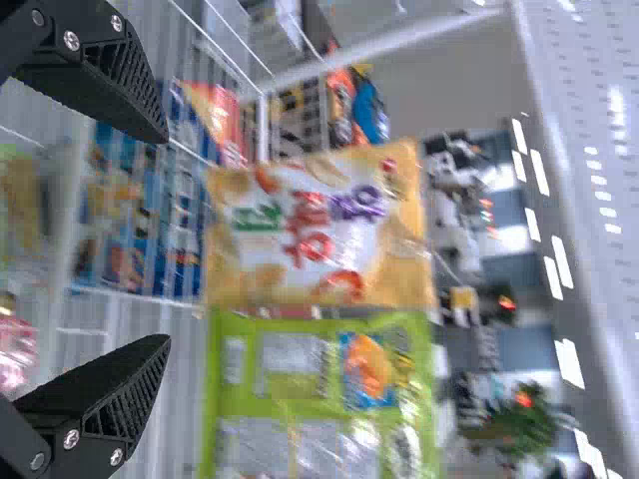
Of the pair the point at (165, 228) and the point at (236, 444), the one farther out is the point at (165, 228).
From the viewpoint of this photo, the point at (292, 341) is 36 cm away.
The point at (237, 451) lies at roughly 34 cm from the camera.
